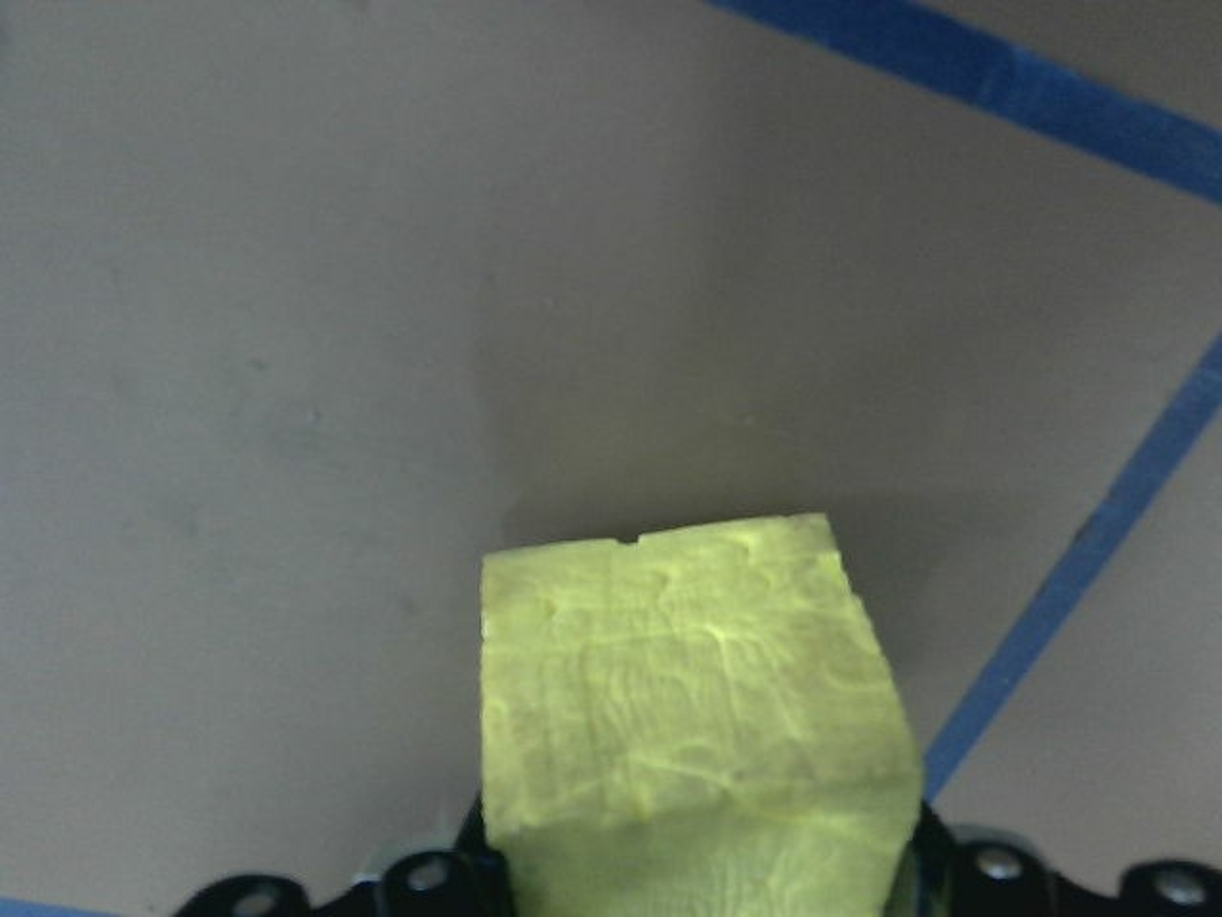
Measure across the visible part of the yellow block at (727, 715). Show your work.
Real size ≈ 6.0 cm
Edges: (480, 715), (905, 715)
Apparent size = 905 - 480 = 425 px
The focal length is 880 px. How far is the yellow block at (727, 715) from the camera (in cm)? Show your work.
Depth = focal length · real size / apparent size = 880 · 6.0 / 425 = 12.4 cm
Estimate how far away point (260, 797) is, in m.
0.197
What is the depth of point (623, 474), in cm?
16.3
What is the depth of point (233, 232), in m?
0.138
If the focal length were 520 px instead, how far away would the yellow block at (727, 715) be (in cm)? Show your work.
Depth = focal length · real size / apparent size = 520 · 6.0 / 425 = 7.3 cm
